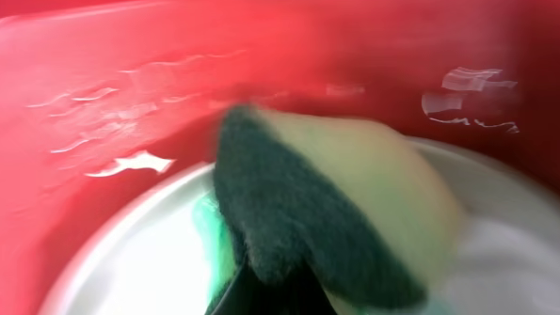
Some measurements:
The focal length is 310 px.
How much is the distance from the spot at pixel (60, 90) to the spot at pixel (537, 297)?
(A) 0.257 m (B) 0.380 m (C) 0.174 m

C

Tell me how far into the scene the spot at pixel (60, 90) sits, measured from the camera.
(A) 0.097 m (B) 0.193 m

A

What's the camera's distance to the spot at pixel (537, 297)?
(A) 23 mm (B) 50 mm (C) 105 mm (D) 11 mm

C

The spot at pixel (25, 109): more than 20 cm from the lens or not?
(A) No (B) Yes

A

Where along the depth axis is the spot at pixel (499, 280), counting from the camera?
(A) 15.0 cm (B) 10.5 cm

B

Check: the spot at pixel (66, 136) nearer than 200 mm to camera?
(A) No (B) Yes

B

